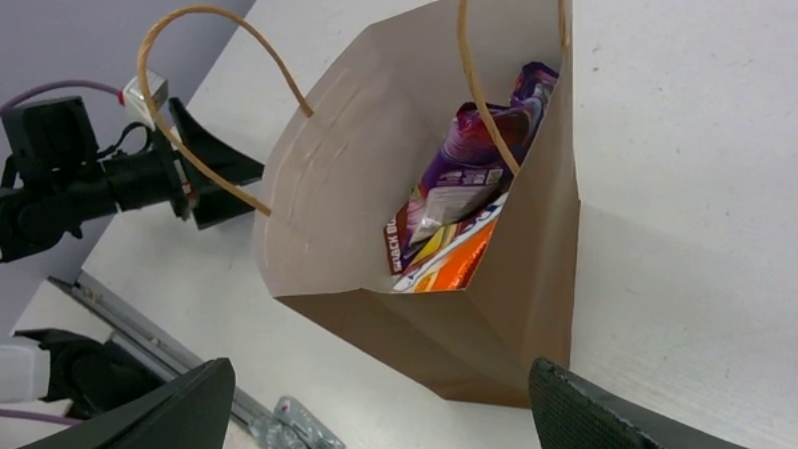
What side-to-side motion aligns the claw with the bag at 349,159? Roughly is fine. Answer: Roughly 2 cm to the left for the bag at 349,159.
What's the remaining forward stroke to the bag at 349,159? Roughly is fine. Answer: Looks like 22 cm.
